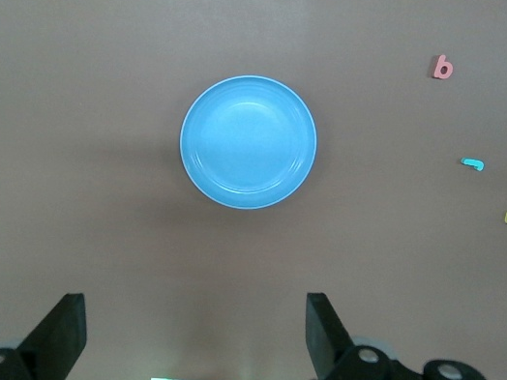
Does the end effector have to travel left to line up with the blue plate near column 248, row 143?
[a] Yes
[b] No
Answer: b
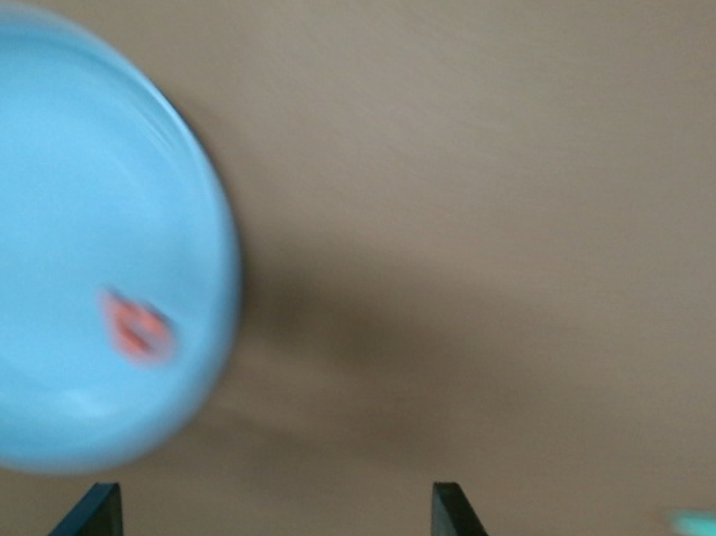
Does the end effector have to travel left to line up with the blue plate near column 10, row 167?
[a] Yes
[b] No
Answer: a
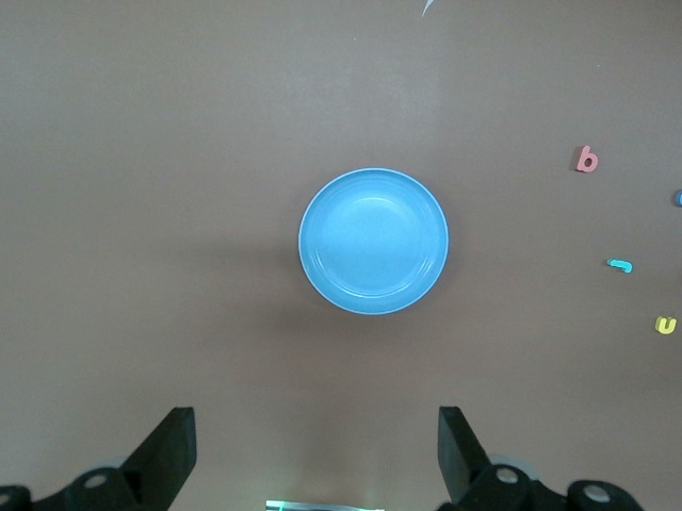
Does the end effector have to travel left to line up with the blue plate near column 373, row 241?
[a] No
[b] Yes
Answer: a
